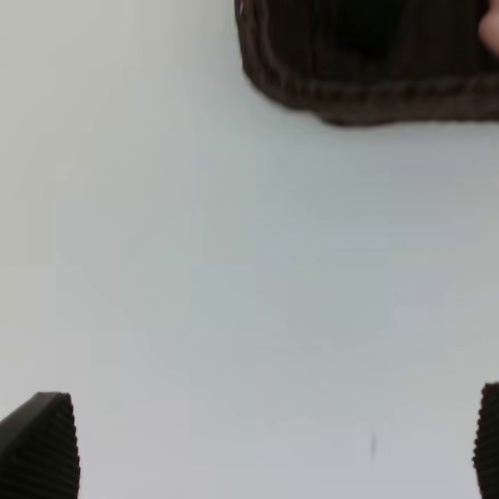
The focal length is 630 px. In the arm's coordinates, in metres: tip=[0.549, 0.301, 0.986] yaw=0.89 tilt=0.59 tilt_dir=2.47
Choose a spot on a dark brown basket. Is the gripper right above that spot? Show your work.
Dark brown basket: pixel (381, 100)
Spot straight below the gripper: (270, 383)
Offset right in the image ≈ 0.050 m
Offset up in the image ≈ 0.126 m
Image right, in the arm's axes = (cos(yaw), sin(yaw)) = (cos(0.89), sin(0.89)) = (0.629, 0.777)
Image up, in the arm's axes = (-sin(yaw), cos(yaw)) = (-0.777, 0.629)
Move = offset right × image right + offset up × image up = 0.050 × (0.629, 0.777) + 0.126 × (-0.777, 0.629) = (-0.066, 0.118) m
Goal = tip + move = (0.549, 0.301) + (-0.066, 0.118) = (0.483, 0.419) m
Distance to move = √((-0.066)² + 0.118²) = 0.135 m
Lined up (within 0.02 m)? 0.135 ≥ 0.02, so no
